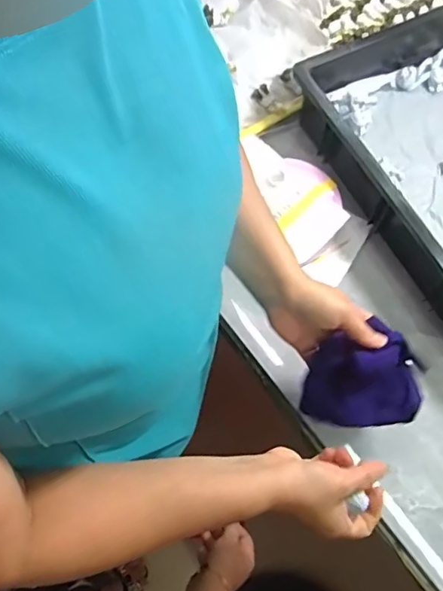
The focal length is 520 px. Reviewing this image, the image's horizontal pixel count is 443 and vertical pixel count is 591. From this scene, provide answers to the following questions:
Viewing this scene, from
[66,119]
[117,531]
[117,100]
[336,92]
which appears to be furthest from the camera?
[336,92]

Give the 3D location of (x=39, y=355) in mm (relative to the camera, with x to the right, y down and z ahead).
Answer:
(-83, 28, 236)

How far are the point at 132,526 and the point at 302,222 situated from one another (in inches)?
16.46

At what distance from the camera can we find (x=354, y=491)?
0.419m

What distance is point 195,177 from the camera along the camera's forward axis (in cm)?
34.6

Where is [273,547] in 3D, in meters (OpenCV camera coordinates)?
(0.127, 0.621, 1.213)

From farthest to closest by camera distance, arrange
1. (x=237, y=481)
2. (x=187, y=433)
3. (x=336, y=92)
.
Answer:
1. (x=336, y=92)
2. (x=187, y=433)
3. (x=237, y=481)

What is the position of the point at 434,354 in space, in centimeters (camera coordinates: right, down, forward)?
(26.4, 7.4, 62.8)

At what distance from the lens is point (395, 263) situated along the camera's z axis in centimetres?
65.9

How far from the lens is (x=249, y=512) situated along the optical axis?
1.296 ft

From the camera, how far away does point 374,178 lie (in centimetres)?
65.4

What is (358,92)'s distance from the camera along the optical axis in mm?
763

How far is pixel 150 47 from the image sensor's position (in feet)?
1.022

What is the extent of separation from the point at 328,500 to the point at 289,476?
3.7 centimetres

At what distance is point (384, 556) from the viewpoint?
1.153m

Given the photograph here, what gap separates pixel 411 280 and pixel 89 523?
1.595 feet

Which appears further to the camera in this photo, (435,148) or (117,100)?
(435,148)

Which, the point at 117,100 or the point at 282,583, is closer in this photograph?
the point at 117,100

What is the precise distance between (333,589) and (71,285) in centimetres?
117.5

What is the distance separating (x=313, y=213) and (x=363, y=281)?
4.35 inches

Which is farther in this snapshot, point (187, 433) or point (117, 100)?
point (187, 433)

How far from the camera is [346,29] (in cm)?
81.5

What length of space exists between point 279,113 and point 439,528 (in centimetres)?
57.6
